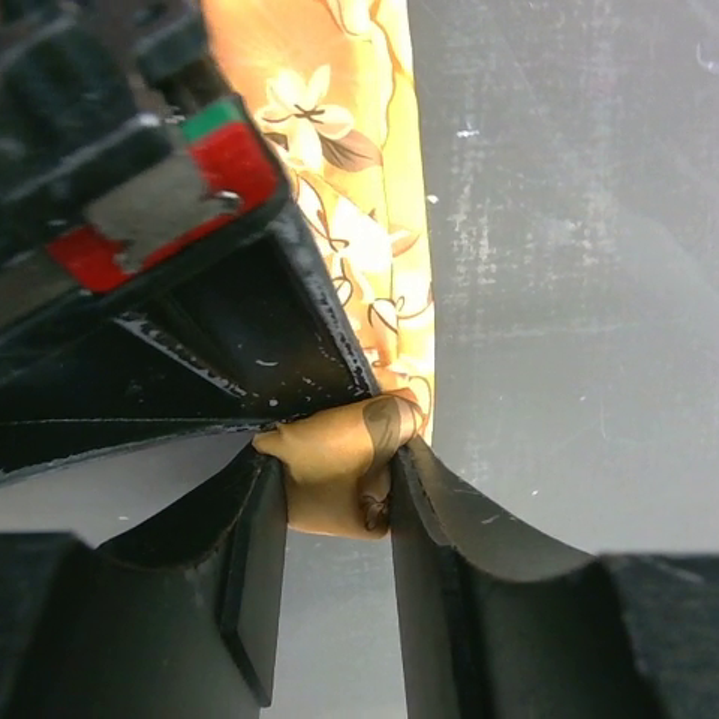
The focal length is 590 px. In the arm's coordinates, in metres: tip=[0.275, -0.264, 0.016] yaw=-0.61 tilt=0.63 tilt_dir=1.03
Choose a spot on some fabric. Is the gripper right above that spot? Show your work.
Fabric: pixel (321, 68)
Going straight down, the gripper lands at: (337, 435)
Error right in the picture ≈ -0.003 m
Error up in the picture ≈ 0.087 m
Picture right, in the arm's axes = (cos(yaw), sin(yaw)) = (cos(-0.61), sin(-0.61)) = (0.820, -0.573)
Picture up, in the arm's axes = (-sin(yaw), cos(yaw)) = (0.573, 0.820)
Move = error right × picture right + error up × picture up = -0.003 × (0.820, -0.573) + 0.087 × (0.573, 0.820) = (0.047, 0.073) m
Target = tip + move = (0.275, -0.264) + (0.047, 0.073) = (0.322, -0.191) m
Length of the move = √(0.047² + 0.073²) = 0.087 m
Lined up (within 0.02 m)? 0.087 ≥ 0.02, so no
